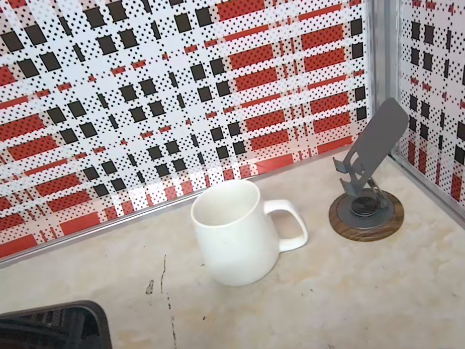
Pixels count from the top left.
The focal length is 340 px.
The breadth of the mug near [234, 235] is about 11.0 centimetres.
